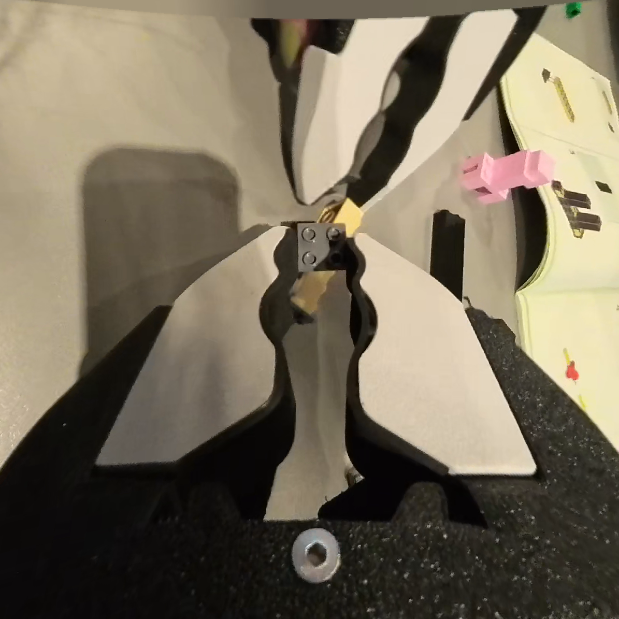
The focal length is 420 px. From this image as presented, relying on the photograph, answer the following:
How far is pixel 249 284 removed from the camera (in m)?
0.101

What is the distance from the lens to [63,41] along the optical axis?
0.121m

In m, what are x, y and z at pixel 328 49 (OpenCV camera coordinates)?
(0.006, -0.076, 0.114)

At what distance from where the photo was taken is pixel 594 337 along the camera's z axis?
11.36 inches

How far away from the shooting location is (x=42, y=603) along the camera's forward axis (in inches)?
1.96

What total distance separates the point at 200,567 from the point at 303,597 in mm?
12

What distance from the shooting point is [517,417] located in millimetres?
71

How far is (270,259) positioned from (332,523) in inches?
2.68

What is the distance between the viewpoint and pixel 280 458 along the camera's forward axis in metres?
0.082

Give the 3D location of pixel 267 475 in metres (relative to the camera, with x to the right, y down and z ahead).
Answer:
(-0.014, 0.057, 0.153)

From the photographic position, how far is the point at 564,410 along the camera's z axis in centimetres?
7.2

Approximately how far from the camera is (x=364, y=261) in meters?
0.109

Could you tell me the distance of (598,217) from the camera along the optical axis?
25.8 cm

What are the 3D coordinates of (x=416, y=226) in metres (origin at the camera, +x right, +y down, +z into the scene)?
(0.053, -0.042, 0.202)

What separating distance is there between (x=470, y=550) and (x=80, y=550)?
49mm
